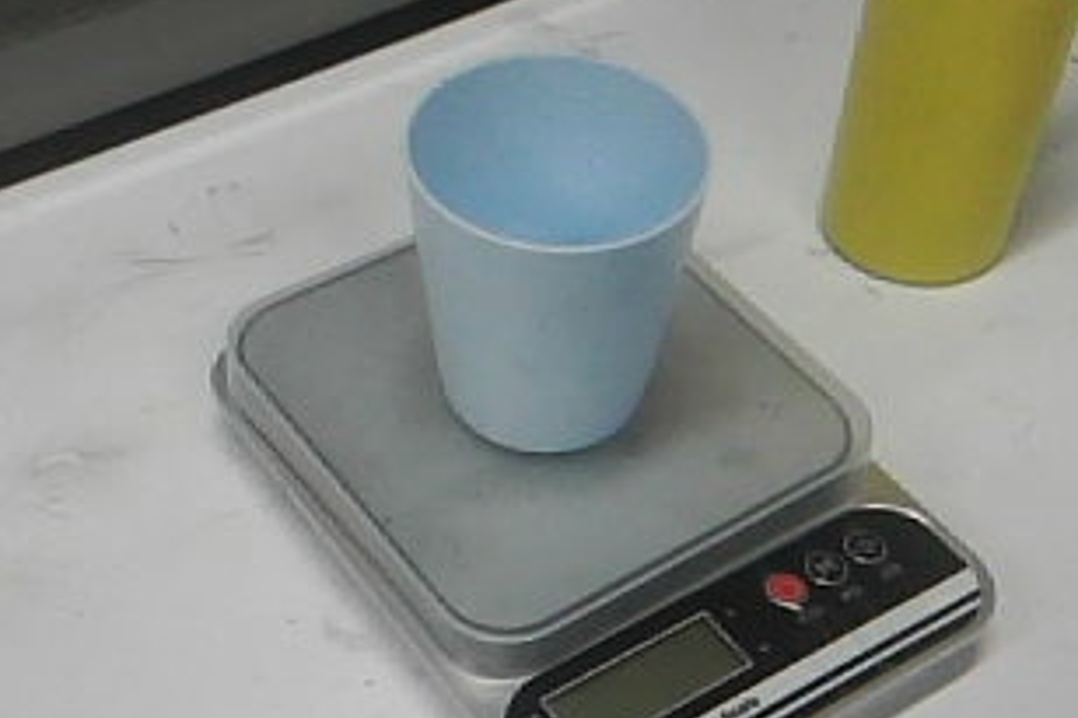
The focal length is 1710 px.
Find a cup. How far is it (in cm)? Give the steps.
Pixel: (558, 169)
Endpoints: (558, 57), (558, 450)
Apparent size = 450 - 57 = 393 px
Physical size ~ 10.0 cm
Depth = focal length * physical size / apparent size = 1710 * 10.0 / 393 = 43.5 cm
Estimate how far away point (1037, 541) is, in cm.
50.7
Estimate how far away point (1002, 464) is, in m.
0.53
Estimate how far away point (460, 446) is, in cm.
46.9
